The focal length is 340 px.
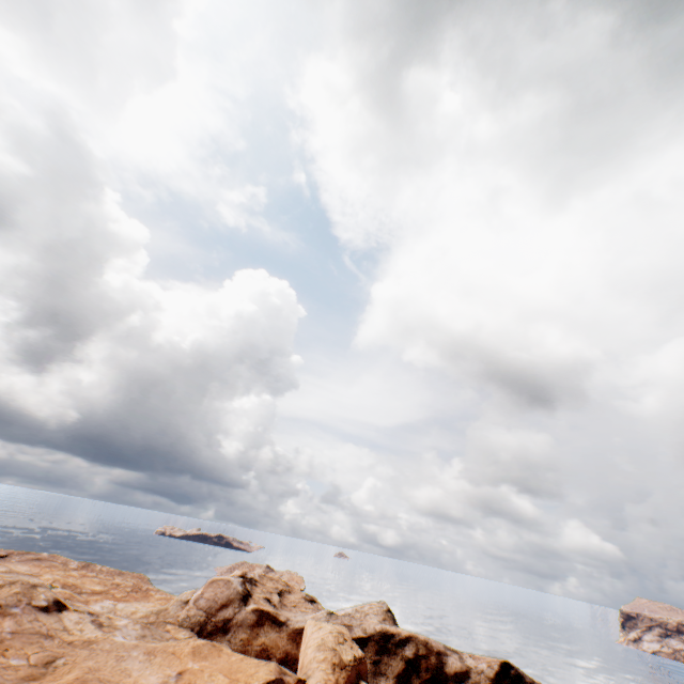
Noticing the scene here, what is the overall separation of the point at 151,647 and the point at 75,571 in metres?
28.4

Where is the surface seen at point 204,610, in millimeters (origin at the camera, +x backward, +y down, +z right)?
(-37312, 29325, -14983)

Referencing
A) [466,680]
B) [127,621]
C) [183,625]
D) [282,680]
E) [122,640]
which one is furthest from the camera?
[183,625]

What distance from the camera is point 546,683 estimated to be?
2527 inches

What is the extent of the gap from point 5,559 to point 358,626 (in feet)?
137

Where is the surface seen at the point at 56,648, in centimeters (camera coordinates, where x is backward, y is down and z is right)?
(-2150, 1925, -1797)

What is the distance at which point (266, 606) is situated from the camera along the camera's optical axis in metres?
38.8

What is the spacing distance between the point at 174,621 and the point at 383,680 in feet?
73.3

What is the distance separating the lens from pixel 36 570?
4000cm

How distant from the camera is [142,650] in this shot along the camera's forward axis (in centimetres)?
2352

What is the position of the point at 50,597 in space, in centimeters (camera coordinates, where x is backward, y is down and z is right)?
(-2522, 1887, -2148)

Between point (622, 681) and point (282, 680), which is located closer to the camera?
point (282, 680)

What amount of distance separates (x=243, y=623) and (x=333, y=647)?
13.2 metres

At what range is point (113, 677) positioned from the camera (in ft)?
66.2

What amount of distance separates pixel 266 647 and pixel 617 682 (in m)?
90.2

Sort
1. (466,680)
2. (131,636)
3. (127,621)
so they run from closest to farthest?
(131,636)
(127,621)
(466,680)

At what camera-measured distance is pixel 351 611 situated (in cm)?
4119

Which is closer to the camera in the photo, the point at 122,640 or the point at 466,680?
the point at 122,640

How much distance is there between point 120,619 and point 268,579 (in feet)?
105

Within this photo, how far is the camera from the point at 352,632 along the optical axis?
3625 cm

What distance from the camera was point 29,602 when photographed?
76.9 feet

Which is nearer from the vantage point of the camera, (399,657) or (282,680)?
(282,680)

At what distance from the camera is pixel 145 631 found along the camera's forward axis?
1126 inches
